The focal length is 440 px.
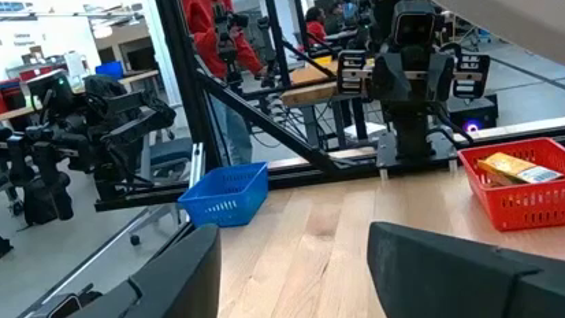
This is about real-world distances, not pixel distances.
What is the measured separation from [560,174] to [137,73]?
17.819 ft

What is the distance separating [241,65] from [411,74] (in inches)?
65.90

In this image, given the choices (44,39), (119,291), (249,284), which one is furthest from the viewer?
(44,39)

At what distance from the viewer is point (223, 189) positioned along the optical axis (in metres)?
0.80

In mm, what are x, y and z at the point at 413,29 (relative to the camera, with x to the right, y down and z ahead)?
(165, -164, 574)

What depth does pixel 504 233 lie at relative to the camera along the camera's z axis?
1.635 ft

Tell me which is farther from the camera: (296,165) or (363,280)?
(296,165)

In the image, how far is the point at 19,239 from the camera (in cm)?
353.9

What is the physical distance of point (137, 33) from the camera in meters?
5.42

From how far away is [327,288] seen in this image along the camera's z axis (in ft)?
1.53

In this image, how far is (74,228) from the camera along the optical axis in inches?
138.39

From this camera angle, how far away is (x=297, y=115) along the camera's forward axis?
7.132 feet

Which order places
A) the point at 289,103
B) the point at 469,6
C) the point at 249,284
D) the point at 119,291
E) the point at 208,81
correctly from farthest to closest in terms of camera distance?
the point at 289,103 → the point at 208,81 → the point at 249,284 → the point at 469,6 → the point at 119,291

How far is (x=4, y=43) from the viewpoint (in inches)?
194.46

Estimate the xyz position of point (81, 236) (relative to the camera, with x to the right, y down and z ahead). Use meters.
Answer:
(-1.545, 0.592, 3.307)

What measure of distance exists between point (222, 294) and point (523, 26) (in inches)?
15.62

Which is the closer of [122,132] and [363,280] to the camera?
[363,280]

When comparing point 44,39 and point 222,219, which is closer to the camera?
point 222,219

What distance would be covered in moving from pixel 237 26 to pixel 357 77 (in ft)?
5.17

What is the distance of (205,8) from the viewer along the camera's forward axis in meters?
2.03

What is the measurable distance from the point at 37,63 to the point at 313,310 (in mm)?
5674

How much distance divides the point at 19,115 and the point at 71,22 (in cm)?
232.6

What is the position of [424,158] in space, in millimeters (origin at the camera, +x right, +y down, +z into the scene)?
(229, -1, 732)
